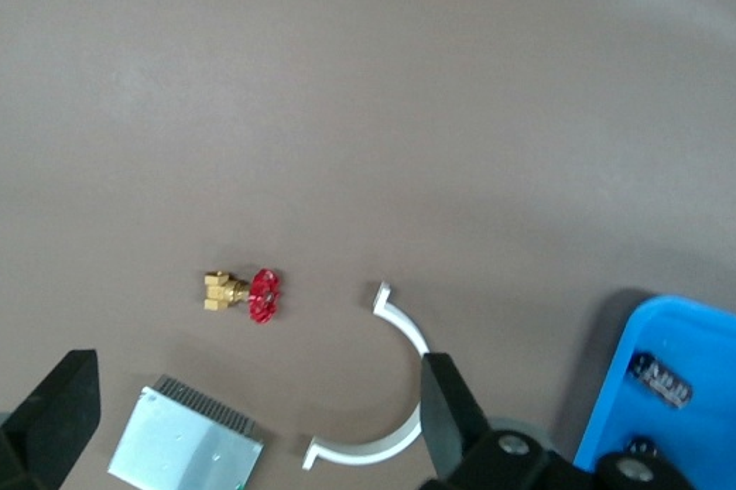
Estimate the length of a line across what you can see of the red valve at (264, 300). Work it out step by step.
True size ≈ 5.1 cm
Endpoints: (264, 269), (264, 322)
Apparent size = 322 - 269 = 53 px
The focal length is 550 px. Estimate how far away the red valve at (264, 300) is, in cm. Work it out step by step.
Distance = focal length * true size / apparent size = 550 * 5.1 / 53 = 52.9 cm
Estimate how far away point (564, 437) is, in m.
0.534
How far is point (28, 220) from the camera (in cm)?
58.0
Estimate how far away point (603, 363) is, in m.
0.527
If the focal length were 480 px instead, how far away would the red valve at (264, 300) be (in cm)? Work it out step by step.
Distance = focal length * true size / apparent size = 480 * 5.1 / 53 = 46.2 cm
